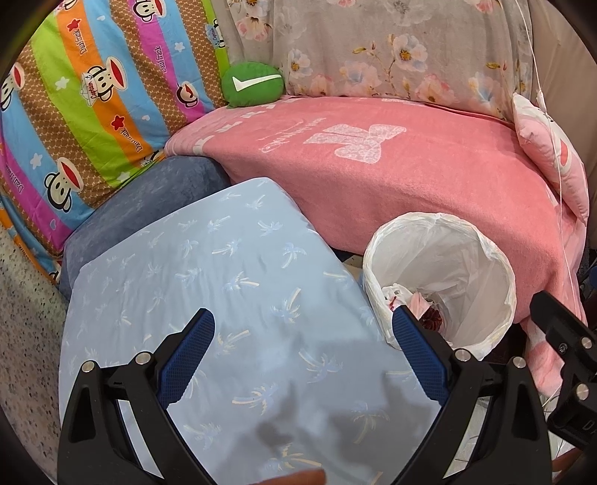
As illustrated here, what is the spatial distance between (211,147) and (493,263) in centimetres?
87.7

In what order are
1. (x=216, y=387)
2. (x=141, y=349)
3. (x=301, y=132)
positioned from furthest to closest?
(x=301, y=132), (x=141, y=349), (x=216, y=387)

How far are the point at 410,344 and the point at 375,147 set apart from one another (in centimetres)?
51.2

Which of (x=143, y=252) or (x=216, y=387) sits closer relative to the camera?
(x=216, y=387)

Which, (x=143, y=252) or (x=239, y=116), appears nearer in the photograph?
(x=143, y=252)

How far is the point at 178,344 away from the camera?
7.3 centimetres

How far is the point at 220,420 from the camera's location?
195 mm

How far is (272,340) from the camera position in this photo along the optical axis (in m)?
0.265

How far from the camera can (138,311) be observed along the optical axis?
0.317 m

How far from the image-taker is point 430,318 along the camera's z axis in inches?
16.03

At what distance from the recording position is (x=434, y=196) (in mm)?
366

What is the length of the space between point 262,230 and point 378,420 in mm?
351

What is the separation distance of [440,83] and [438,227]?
2.447 ft

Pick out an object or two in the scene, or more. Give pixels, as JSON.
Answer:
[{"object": "striped quilt", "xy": [93, 97]}]

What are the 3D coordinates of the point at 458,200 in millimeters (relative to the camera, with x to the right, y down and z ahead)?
(280, -78, 342)

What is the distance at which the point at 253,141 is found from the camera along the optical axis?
63.7cm

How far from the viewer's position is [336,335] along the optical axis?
258 millimetres

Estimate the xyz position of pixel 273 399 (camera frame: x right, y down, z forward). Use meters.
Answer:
(-0.034, 0.174, 0.212)
